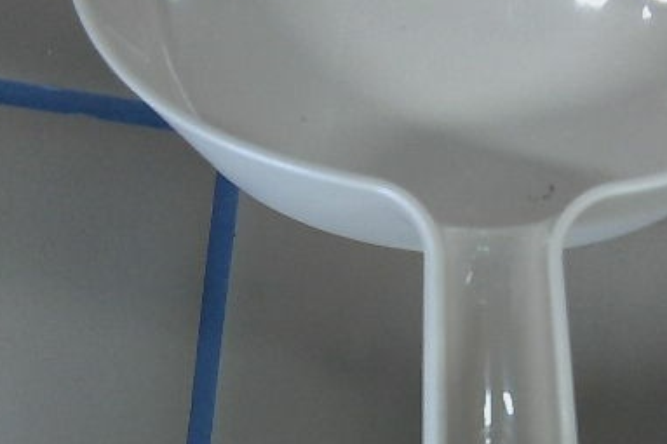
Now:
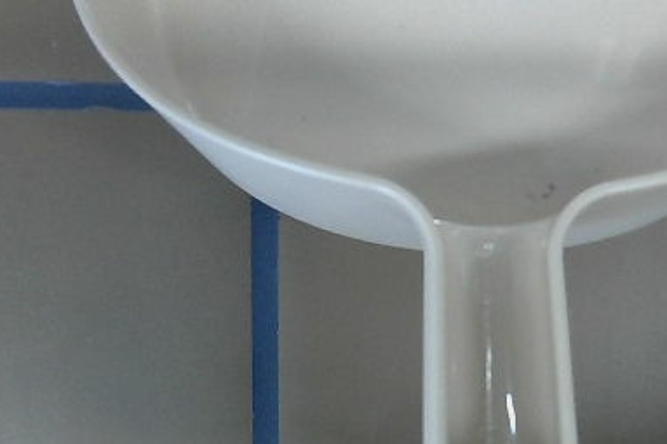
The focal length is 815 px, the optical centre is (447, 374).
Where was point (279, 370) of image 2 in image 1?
[219, 369]
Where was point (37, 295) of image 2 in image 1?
[8, 275]
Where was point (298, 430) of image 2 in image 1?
[230, 424]
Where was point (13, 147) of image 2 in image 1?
[1, 140]
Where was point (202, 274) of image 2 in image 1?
[161, 276]
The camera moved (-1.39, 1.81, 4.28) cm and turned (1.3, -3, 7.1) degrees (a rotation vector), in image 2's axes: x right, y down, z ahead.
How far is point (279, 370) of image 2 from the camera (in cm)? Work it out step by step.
In image 1: (219, 369)
Lens distortion: small
Corrected for the turn = (219, 369) rotated by (-1.3, 3, -7.1) degrees = (266, 413)
Parallax in y = 413 − 370 = 43 px
Pixels from centre = 413 − 374 = 39 px
Depth = (focal length × move down − pixels from centre × move ahead) / parallax = (815 × 1.81 − 39 × 4.28) / 43 = (1475.15 − 166.92) / 43 = 1308.23 / 43 = 30.4 cm
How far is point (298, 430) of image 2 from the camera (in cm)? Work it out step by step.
In image 1: (230, 424)
Lens distortion: small
Corrected for the turn = (230, 424) rotated by (-1.3, 3, -7.1) degrees = (283, 465)
Parallax in y = 465 − 430 = 35 px
Pixels from centre = 465 − 374 = 91 px
Depth = (focal length × move down − pixels from centre × move ahead) / parallax = (815 × 1.81 − 91 × 4.28) / 35 = (1475.15 − 389.48) / 35 = 1085.67 / 35 = 31.0 cm
